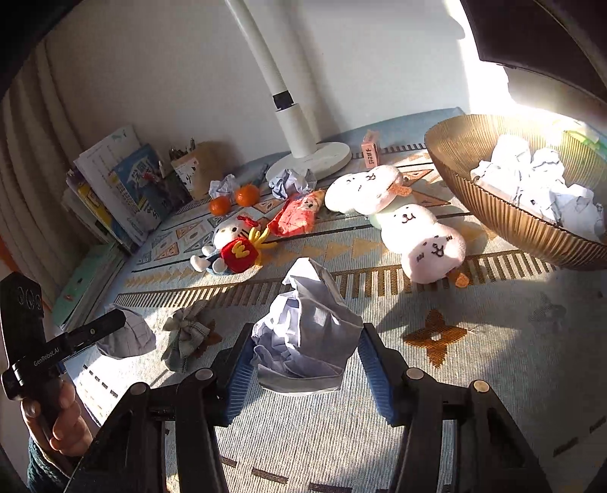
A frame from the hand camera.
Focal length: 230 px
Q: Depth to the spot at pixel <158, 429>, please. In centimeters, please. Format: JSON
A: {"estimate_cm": 5.4}
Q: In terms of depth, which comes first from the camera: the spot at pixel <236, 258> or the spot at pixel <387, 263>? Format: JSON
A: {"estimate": "spot at pixel <387, 263>"}
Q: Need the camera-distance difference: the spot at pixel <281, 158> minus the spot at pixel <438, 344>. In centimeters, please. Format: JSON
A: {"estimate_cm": 34.3}
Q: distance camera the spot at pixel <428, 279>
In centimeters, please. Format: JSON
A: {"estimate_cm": 15.4}
